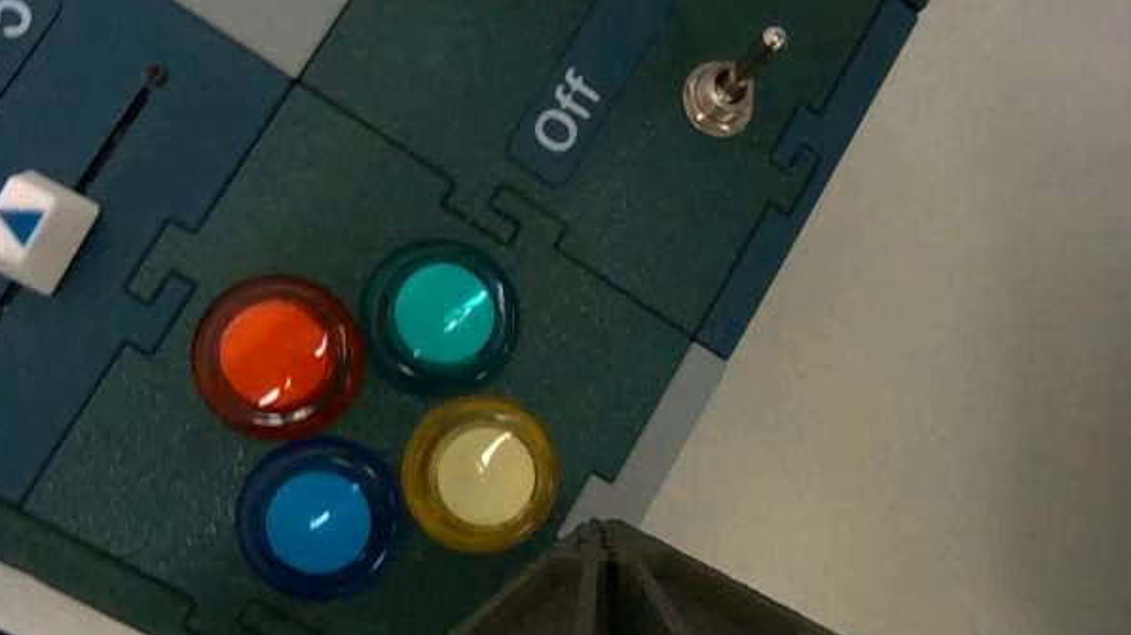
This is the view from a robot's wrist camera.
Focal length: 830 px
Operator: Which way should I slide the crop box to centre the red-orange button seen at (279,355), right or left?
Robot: left
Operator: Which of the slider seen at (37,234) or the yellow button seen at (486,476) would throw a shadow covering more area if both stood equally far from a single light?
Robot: the yellow button
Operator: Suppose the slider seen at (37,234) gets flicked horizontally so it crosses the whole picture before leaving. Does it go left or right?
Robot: right
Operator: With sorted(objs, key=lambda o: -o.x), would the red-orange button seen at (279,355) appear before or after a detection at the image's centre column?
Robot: after
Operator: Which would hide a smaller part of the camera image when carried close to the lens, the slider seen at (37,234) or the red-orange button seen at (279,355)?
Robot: the slider
